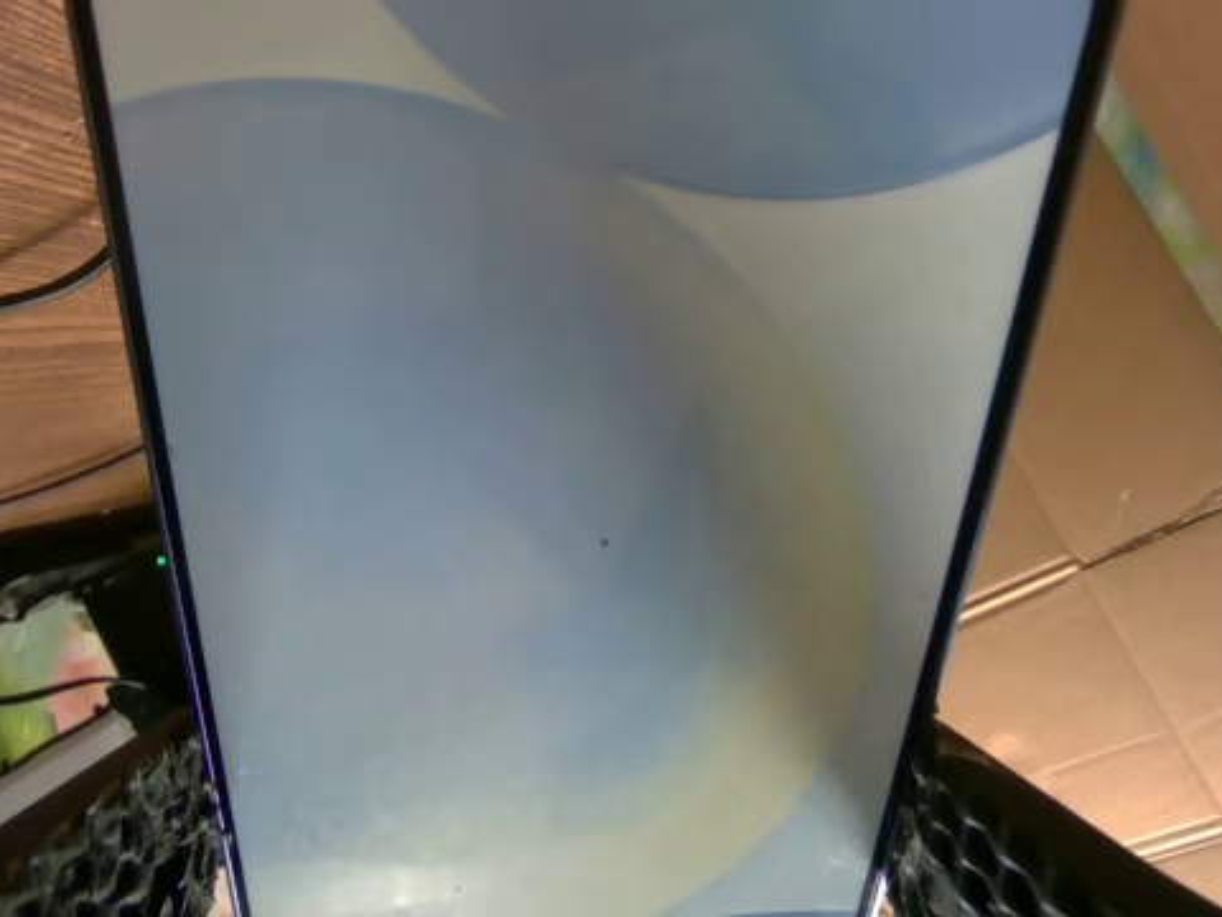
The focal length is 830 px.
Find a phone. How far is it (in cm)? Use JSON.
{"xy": [581, 263], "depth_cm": 6.9}
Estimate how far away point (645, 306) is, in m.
0.071
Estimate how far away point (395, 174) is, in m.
0.067
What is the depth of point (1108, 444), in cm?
83.4
